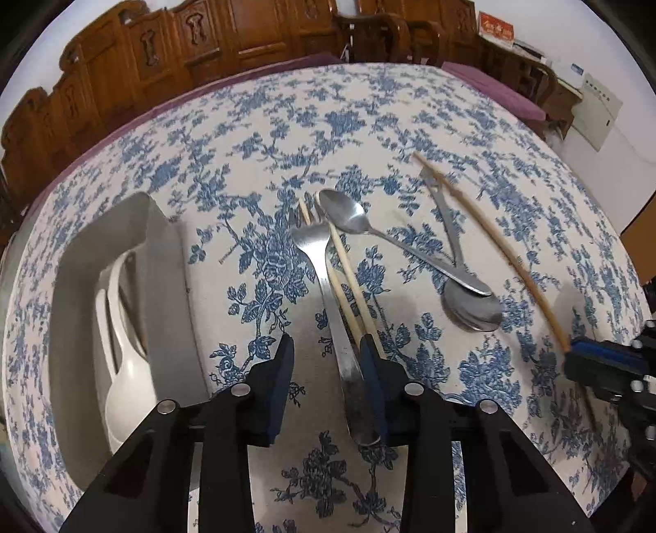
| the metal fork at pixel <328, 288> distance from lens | 16.2 cm |
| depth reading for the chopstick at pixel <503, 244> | 17.5 cm |
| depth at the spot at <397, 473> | 10.9 cm |
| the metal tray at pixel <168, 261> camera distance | 15.0 cm |
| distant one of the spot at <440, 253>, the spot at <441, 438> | the spot at <440, 253> |
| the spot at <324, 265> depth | 16.6 cm |
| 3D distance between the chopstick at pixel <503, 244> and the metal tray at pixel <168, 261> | 26.1 cm |
